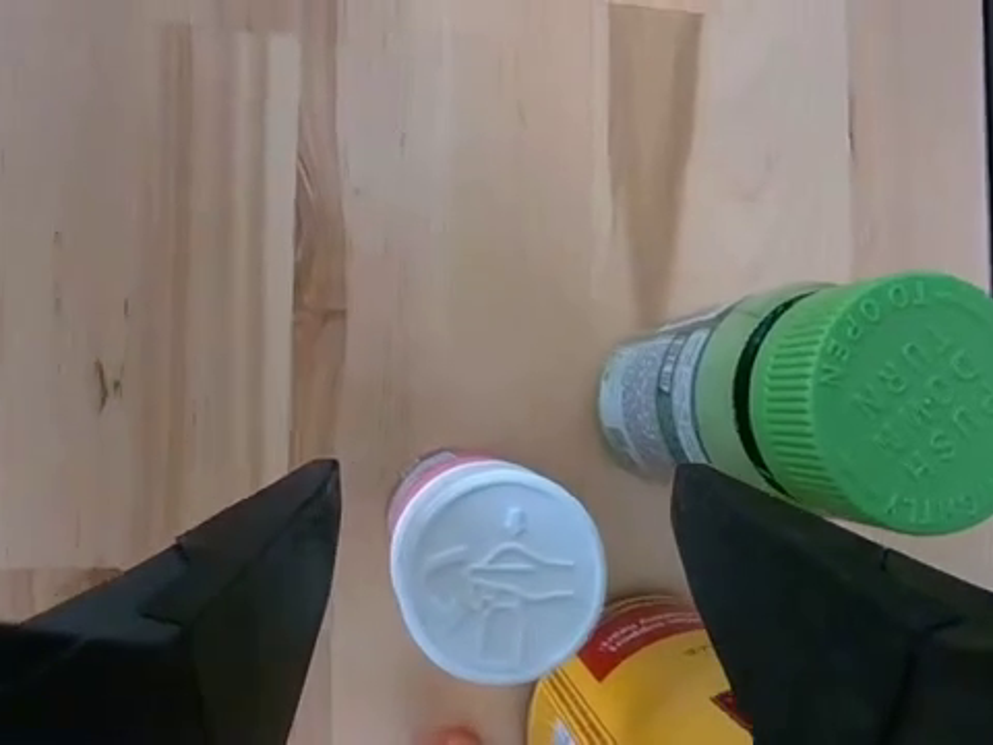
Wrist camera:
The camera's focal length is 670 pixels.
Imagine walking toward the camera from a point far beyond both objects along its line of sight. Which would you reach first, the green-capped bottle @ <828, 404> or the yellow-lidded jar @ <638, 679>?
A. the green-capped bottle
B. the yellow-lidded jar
B.
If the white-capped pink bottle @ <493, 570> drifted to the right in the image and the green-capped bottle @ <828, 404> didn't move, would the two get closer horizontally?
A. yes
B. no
A.
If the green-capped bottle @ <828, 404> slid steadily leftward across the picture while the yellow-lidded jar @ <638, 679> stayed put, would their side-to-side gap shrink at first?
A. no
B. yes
B.
